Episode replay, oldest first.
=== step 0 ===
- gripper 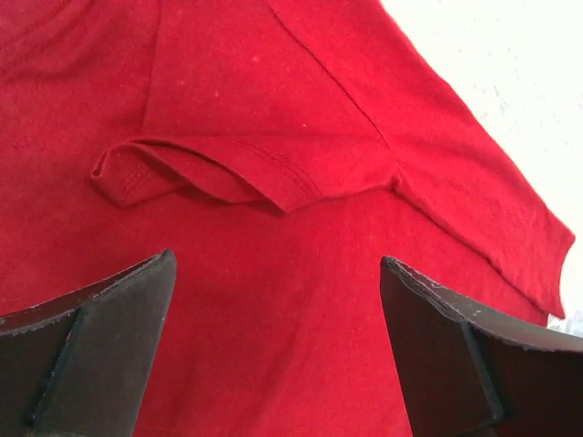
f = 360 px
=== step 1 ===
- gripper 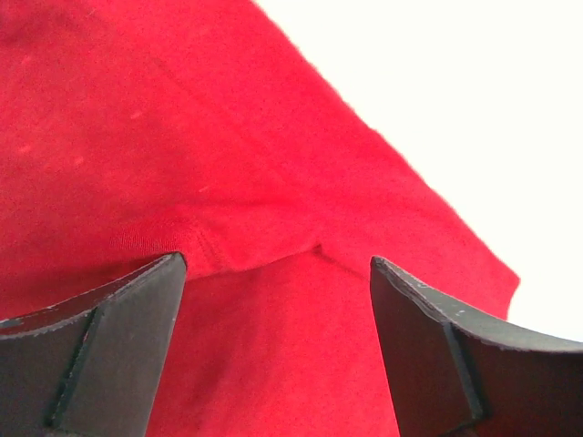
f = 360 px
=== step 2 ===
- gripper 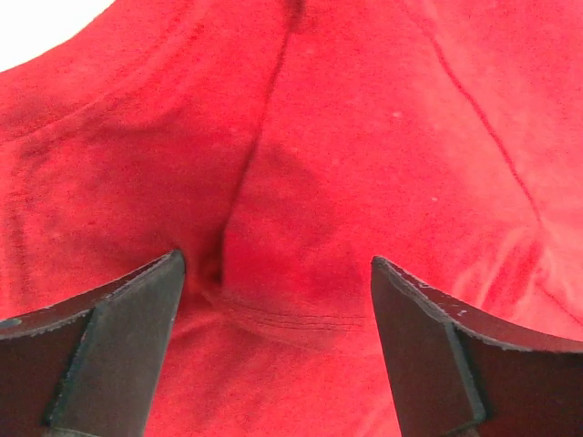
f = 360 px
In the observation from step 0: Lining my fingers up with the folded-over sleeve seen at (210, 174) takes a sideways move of 36 millimetres to the left.
